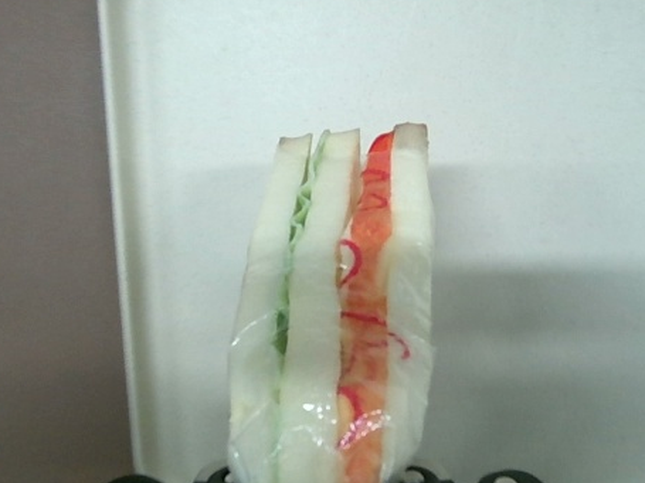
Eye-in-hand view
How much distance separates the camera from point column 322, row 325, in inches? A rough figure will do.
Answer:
Somewhere near 5 in.
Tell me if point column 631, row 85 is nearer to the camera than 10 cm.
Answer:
no
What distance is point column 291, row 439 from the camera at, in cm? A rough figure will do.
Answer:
Its depth is about 11 cm.
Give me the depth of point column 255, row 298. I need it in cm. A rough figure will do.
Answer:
It's 13 cm away.
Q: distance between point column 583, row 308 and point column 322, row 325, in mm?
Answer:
It comes to 169 mm.
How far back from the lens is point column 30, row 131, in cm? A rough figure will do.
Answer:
It's roughly 26 cm from the lens.
